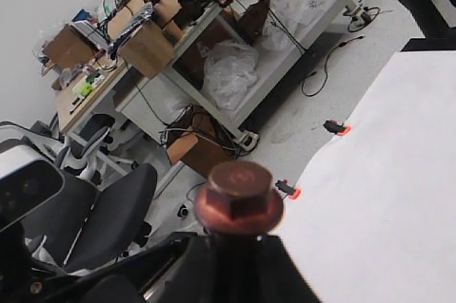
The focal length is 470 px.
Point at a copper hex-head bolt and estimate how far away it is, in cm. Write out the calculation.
Location: (239, 202)
Endpoints: (237, 235), (242, 161)
Apparent span = sqrt((242 - 237)^2 + (235 - 161)^2) = 74 px
Physical span: about 1.6 cm
Depth = focal length * physical span / apparent span = 470 * 1.6 / 74 = 10.2 cm
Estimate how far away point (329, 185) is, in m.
0.69
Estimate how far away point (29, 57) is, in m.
3.60
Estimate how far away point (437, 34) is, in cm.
82.8
